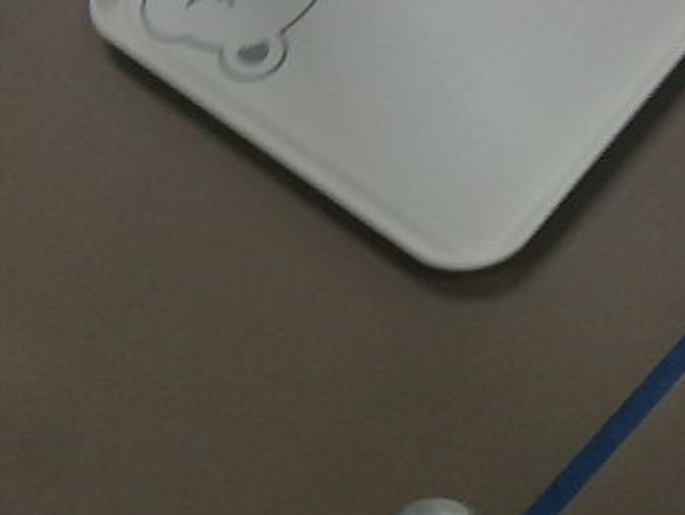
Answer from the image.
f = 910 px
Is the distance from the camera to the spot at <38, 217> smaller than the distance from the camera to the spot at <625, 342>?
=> No
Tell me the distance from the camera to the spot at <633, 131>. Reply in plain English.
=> Approximately 40.4cm.
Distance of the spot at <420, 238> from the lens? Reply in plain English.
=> Approximately 40.0cm.
